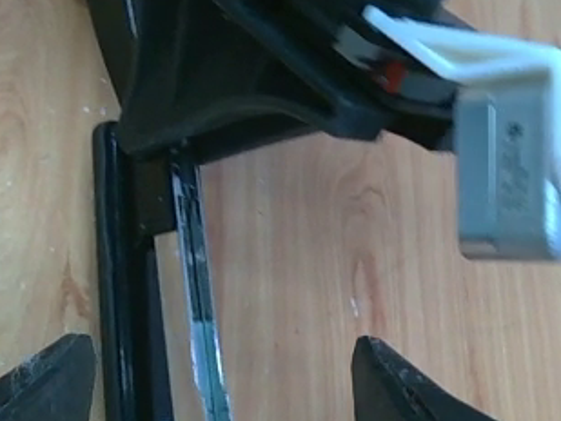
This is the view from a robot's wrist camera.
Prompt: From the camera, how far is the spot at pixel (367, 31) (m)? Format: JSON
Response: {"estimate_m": 0.18}

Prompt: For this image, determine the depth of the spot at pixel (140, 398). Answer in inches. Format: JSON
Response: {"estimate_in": 10}

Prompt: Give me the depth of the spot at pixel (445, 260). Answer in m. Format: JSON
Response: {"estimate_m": 0.42}

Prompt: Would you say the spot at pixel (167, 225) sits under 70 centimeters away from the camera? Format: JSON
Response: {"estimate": true}

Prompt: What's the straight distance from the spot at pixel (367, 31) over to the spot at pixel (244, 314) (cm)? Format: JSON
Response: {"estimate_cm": 18}

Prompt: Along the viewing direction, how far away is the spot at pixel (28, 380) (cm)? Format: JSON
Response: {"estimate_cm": 11}

